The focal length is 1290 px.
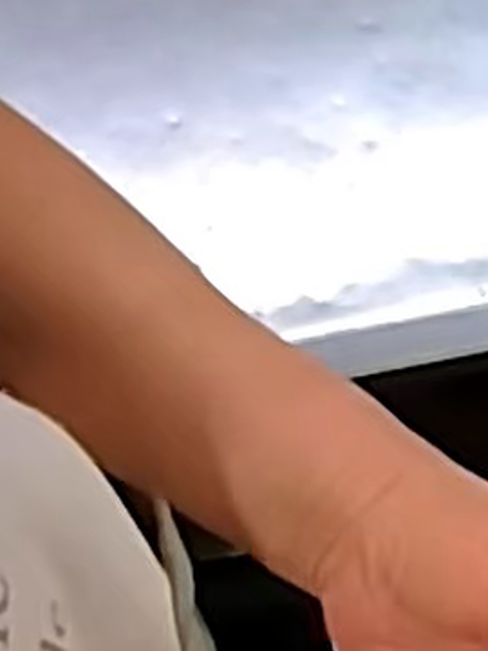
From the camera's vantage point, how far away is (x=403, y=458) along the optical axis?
37.4cm

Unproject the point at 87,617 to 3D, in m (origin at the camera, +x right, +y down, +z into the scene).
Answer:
(-0.036, 0.069, 0.314)

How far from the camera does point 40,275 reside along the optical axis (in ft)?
1.319

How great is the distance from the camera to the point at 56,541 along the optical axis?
0.306 m

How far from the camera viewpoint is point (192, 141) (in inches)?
23.27

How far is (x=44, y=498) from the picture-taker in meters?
0.304

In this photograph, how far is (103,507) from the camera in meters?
0.329

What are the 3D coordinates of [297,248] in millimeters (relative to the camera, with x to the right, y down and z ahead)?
(24, -34, 568)

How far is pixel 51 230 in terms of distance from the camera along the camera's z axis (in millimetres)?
398

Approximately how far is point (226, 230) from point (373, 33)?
0.382 feet

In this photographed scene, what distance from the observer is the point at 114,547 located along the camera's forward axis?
0.331 meters

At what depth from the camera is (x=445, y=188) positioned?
566 millimetres

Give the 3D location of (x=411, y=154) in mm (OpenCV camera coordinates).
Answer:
(75, -77, 573)

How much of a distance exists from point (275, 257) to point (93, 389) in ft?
0.580
